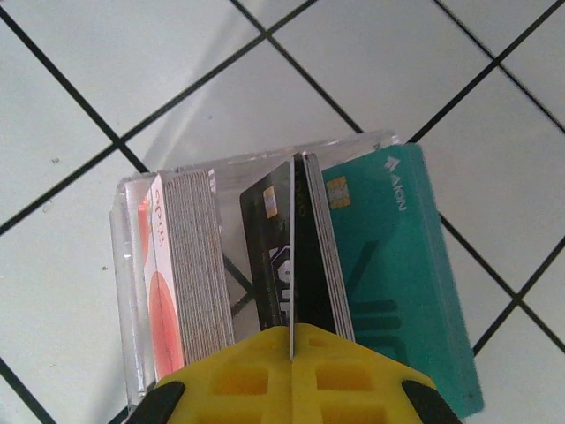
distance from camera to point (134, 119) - 6.9 in
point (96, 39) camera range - 7.1 in
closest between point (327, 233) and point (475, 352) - point (327, 233)
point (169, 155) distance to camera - 6.9 in
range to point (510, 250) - 7.5 in
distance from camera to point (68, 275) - 6.3 in
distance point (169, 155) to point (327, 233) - 4.3 in
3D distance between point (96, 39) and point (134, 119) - 2.0 in
